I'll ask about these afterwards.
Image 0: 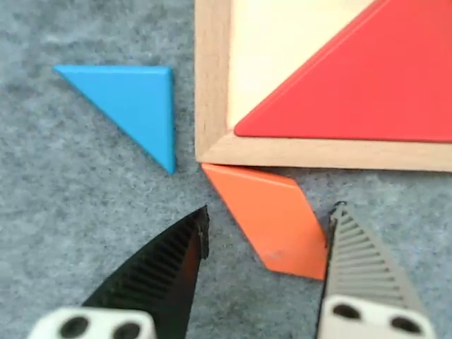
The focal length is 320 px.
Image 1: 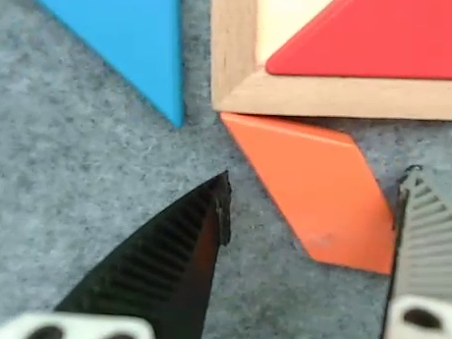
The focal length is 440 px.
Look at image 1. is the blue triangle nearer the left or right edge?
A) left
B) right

A

